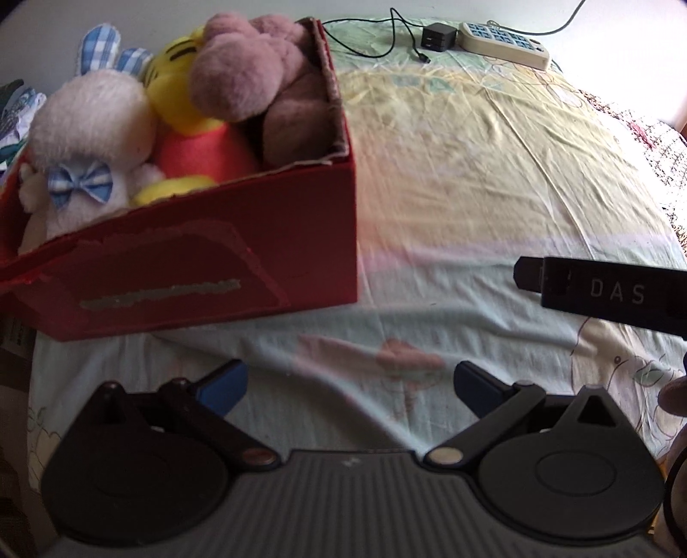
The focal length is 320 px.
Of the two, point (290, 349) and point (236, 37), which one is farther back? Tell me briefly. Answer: Of point (290, 349) and point (236, 37), the more distant from the viewpoint is point (290, 349).
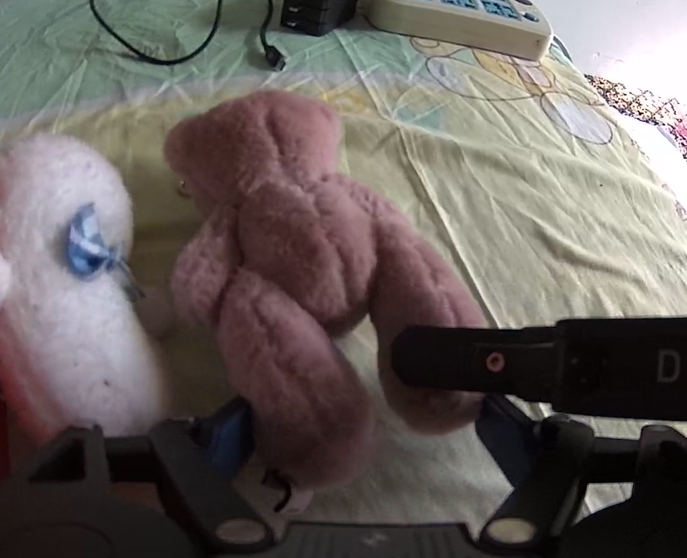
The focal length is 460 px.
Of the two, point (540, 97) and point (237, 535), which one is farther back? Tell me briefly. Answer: Of point (540, 97) and point (237, 535), the more distant from the viewpoint is point (540, 97).
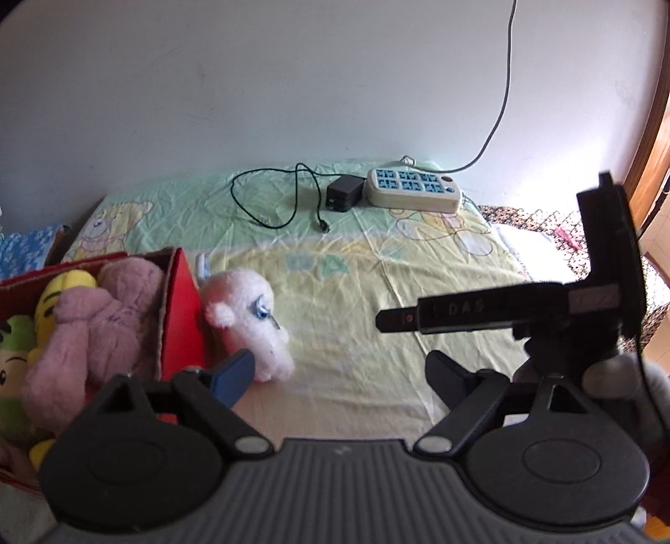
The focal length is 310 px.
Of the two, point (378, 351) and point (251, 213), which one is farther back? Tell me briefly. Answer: Of point (378, 351) and point (251, 213), the more distant from the viewpoint is point (251, 213).
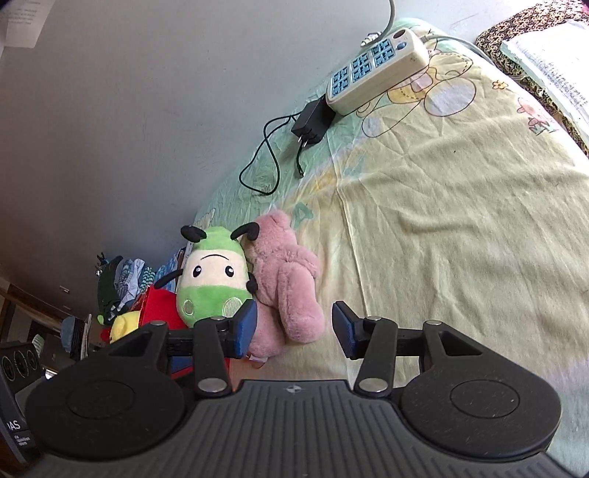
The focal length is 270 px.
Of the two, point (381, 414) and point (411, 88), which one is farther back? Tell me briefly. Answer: Of point (381, 414) and point (411, 88), the more distant from the viewpoint is point (411, 88).
